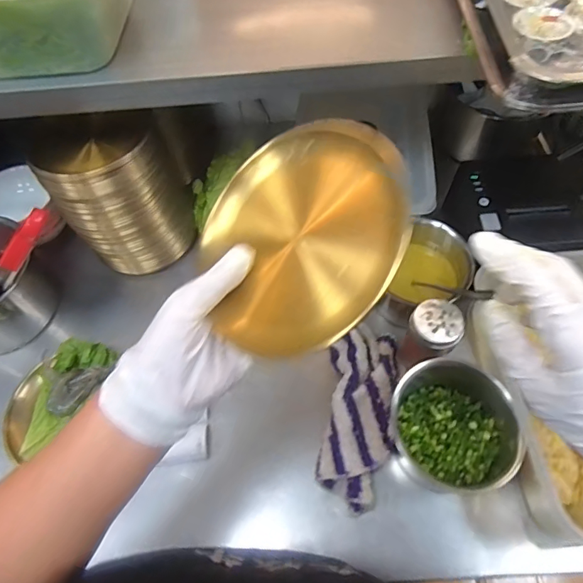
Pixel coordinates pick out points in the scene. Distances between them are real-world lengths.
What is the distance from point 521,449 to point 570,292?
0.952 ft

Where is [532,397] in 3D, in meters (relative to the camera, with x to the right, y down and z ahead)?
(0.147, 0.063, 0.285)

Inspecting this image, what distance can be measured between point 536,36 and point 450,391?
1.360ft

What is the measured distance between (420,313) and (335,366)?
0.15 m

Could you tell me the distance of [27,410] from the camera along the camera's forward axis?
2.092 ft

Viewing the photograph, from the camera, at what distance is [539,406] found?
281 millimetres

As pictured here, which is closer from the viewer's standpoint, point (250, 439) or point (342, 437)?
point (342, 437)

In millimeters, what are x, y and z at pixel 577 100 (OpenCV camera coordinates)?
(255, -171, 387)

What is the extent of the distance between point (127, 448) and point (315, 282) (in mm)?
175

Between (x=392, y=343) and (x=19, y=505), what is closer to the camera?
(x=19, y=505)

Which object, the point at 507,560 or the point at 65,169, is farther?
the point at 65,169

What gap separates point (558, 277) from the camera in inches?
10.61

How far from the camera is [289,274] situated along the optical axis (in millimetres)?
316

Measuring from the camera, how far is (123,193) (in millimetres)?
605

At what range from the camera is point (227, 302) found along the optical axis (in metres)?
0.34

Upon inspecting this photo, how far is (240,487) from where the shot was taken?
0.59m

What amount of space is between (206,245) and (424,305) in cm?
29.9

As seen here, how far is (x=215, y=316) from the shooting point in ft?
1.10

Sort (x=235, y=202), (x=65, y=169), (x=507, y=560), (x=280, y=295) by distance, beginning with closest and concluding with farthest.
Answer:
(x=280, y=295), (x=235, y=202), (x=507, y=560), (x=65, y=169)

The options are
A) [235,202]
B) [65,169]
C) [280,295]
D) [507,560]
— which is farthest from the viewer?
[65,169]

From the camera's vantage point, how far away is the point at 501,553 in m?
0.53

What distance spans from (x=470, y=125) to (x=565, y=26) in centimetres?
38.0

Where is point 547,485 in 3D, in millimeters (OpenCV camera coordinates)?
(253, 189, 470)
